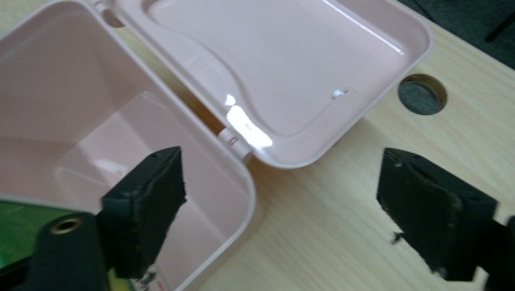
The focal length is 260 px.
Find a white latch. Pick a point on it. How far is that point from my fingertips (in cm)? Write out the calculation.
Where the fingertips would meet: at (278, 160), depth ≈ 11.2 cm
White latch: at (238, 146), depth ≈ 13.9 cm
Forward = object depth − fingertip depth = 13.9 − 11.2 = 2.7 cm
Right of the fingertips ≈ -1.9 cm
Down from the fingertips ≈ -0.6 cm
Straight-line distance = √(forward² + right² + down²) = √(2.7² + (-1.9)² + (-0.6)²) = 3.4 cm
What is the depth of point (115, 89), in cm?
27.9
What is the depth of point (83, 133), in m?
0.292
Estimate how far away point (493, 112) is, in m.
0.266
